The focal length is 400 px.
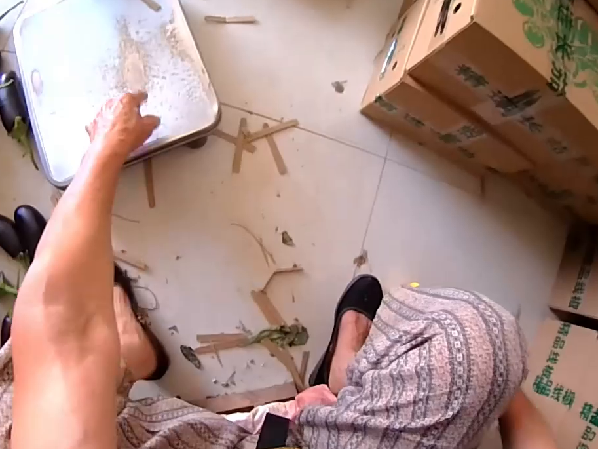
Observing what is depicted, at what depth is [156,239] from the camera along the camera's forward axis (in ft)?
2.150

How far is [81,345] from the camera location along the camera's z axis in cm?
24.2

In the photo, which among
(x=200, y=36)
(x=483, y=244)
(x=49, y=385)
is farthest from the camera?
(x=483, y=244)

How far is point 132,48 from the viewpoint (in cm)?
55.6

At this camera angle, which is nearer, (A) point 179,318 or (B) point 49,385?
(B) point 49,385

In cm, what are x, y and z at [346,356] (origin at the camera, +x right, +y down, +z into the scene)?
(8.1, 21.9, 63.9)

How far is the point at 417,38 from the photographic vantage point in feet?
1.764

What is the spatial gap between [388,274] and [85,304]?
1.901ft

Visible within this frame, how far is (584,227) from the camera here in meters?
0.784

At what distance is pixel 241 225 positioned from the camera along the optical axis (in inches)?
26.89

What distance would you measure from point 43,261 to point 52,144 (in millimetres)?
365

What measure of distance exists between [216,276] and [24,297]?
0.446 m

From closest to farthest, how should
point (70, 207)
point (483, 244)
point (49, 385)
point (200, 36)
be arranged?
point (49, 385), point (70, 207), point (200, 36), point (483, 244)

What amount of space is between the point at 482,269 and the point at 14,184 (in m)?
0.944

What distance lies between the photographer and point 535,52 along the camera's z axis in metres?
0.401

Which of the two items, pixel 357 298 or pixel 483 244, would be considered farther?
pixel 483 244

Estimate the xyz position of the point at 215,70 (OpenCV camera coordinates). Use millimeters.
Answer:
(-149, -279, 680)

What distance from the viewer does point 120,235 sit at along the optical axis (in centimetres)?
64.7

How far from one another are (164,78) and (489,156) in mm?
561

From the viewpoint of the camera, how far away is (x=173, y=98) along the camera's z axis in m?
0.573

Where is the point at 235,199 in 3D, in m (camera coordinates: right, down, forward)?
(-0.109, -0.042, 0.683)

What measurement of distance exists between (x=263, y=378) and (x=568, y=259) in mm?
747

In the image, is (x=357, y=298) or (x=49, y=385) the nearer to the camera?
(x=49, y=385)
